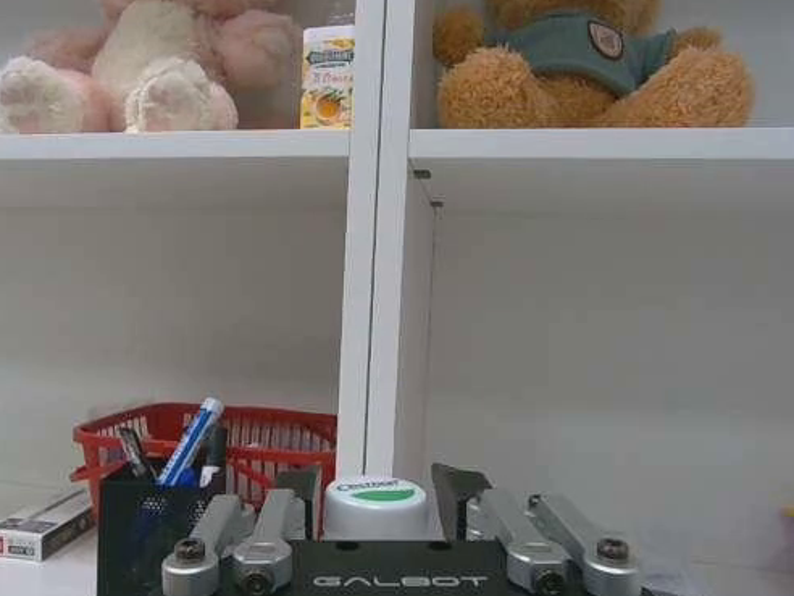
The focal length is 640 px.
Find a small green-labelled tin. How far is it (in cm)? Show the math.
Pixel: (375, 506)
Opposite edges: (325, 508), (426, 508)
Size in the image = 426 - 325 = 101 px
Physical size: about 3.0 cm
Distance = focal length * physical size / size in the image = 640 * 3.0 / 101 = 19.0 cm
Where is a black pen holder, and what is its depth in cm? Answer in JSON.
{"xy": [149, 559], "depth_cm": 41.3}
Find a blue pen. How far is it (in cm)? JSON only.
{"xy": [189, 441], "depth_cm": 46.9}
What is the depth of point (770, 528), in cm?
58.2
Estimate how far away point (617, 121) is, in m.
0.439
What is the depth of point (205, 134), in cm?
42.5
